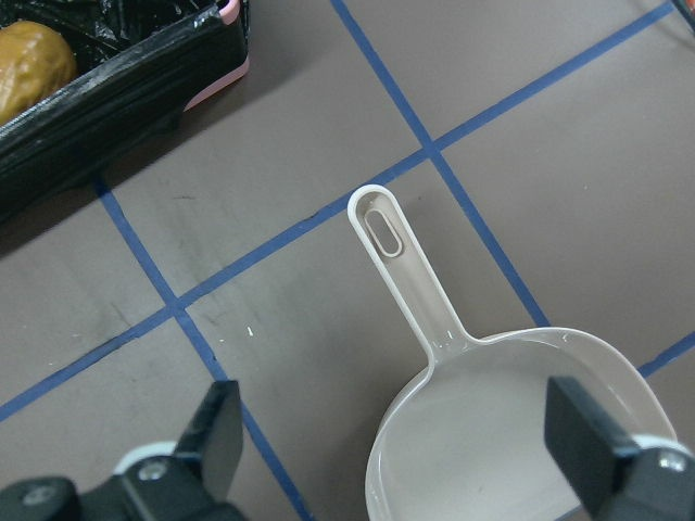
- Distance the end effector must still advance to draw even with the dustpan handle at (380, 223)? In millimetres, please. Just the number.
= 253
